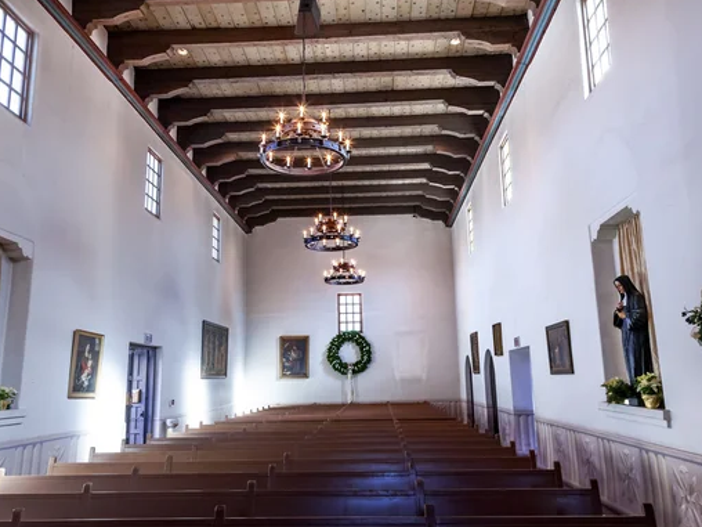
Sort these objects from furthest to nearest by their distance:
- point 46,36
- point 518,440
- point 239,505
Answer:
point 518,440, point 46,36, point 239,505

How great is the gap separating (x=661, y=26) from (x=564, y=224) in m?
3.21

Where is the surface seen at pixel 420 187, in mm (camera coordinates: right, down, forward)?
(2237, -2438, 18546)

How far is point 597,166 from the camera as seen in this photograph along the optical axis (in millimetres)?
6743

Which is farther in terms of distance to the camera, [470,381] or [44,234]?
[470,381]

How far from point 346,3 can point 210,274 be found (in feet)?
29.1

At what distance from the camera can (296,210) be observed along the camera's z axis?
20721 mm

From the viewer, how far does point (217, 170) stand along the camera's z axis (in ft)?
52.6

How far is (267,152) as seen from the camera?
8.19 m

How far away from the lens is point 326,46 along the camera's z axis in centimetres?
1079

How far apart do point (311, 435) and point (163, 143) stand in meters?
7.27

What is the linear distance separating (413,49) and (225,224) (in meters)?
9.10

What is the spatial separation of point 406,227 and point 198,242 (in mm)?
8515

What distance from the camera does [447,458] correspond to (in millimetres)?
6200

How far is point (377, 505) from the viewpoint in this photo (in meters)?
4.12

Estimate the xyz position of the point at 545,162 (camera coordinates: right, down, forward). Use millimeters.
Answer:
(2948, -1532, 8814)

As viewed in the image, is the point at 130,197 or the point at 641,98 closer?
the point at 641,98

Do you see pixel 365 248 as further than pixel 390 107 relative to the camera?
Yes

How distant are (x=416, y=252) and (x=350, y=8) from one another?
11917 mm

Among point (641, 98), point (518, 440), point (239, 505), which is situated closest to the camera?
point (239, 505)

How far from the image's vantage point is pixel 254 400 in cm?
1967

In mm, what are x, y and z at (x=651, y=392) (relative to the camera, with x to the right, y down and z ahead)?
(2894, 1238, 5586)

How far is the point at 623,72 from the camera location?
237 inches
